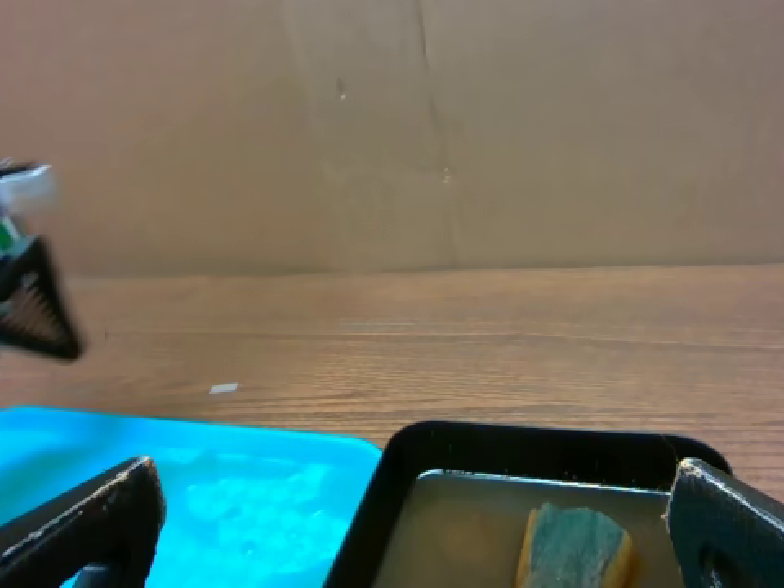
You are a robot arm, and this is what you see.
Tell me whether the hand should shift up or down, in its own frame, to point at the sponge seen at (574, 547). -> down
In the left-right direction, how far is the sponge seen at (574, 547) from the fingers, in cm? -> right: 8 centimeters
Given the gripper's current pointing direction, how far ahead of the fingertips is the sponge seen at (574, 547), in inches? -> about 4 inches
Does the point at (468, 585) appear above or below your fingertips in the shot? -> below
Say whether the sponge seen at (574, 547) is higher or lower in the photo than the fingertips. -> lower
